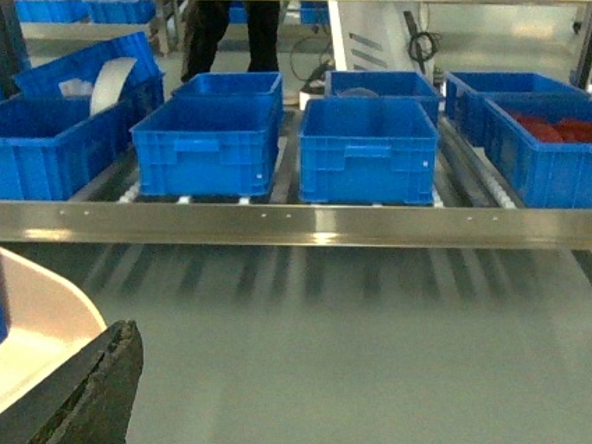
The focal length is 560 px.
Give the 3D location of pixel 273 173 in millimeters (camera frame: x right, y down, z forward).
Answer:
(-57, -128, 1460)

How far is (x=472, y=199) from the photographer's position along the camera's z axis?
1.282 meters

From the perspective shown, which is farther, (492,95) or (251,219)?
(492,95)

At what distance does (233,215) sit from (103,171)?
43.5cm

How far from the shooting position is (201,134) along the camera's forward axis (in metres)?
1.281

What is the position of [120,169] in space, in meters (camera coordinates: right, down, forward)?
(-0.471, -0.143, 1.509)

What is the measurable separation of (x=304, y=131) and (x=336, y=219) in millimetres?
231

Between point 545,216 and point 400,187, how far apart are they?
328 mm

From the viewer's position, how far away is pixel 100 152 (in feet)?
4.826

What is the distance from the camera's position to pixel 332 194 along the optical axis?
1.298 metres

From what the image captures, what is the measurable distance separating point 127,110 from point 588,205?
1270 mm

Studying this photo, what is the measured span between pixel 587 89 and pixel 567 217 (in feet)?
2.554

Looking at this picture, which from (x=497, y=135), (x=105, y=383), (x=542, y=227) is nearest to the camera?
(x=105, y=383)

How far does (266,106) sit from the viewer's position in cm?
165.1

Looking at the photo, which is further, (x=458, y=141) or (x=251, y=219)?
(x=458, y=141)

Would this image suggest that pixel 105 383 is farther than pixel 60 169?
No

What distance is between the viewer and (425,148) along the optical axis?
1.232 metres

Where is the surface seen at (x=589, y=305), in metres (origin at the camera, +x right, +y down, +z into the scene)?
(0.806, 0.230, 1.490)

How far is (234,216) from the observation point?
1263mm

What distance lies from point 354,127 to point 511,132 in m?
0.457

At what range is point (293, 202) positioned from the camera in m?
1.333

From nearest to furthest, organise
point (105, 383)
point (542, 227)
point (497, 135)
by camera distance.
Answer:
point (105, 383), point (542, 227), point (497, 135)

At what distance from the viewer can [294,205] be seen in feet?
4.112
